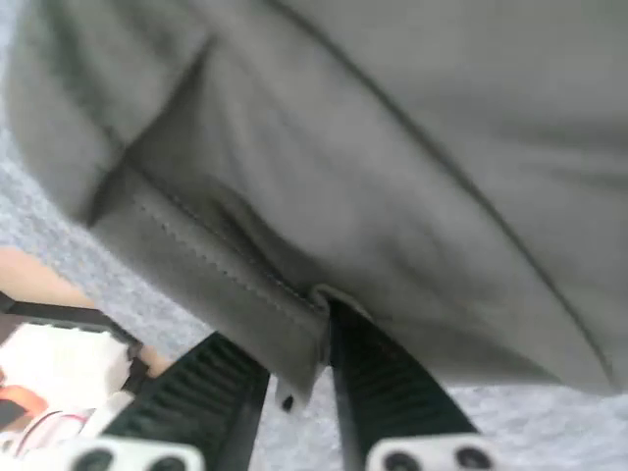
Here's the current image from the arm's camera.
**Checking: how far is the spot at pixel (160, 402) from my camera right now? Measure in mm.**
Depth: 88 mm.

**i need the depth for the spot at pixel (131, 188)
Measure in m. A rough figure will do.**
It's roughly 0.12 m from the lens.

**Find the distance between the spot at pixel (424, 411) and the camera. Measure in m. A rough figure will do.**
It's about 0.09 m away.

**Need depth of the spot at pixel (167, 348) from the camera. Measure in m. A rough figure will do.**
0.17 m.

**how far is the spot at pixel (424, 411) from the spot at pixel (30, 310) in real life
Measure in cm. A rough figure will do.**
Best guess: 17 cm.

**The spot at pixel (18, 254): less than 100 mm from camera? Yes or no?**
No

